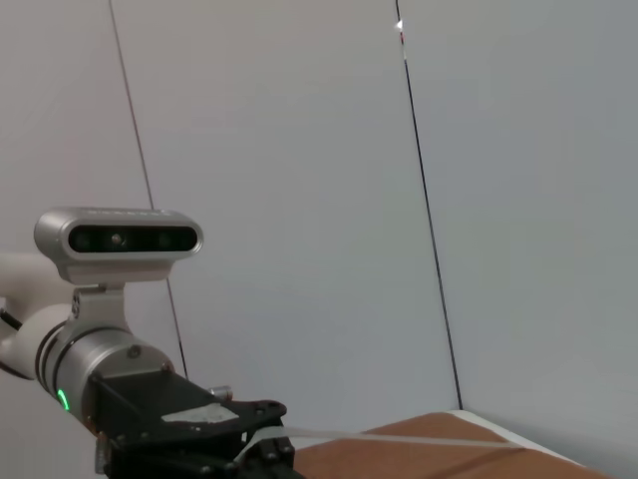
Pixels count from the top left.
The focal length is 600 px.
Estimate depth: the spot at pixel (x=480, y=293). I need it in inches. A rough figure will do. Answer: 35
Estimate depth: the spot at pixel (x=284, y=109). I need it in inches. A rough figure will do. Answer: 34
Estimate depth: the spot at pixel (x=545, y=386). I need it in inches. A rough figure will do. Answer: 31
